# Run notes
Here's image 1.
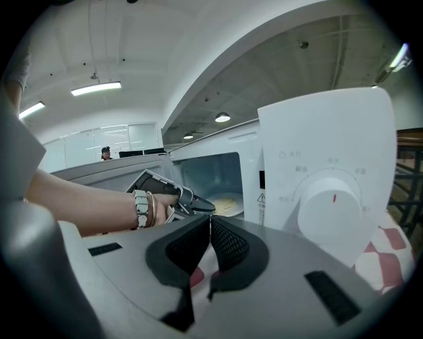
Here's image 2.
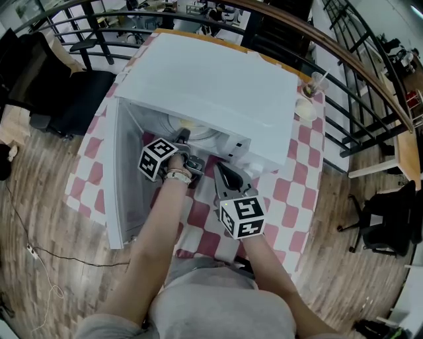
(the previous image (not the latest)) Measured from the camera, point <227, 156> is 0.47 m away.
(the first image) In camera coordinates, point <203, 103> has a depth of 3.47 m.
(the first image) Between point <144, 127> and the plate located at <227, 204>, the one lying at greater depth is point <144, 127>.
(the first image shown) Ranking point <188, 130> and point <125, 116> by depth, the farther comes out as point <188, 130>.
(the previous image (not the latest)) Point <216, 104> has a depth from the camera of 3.68 m.
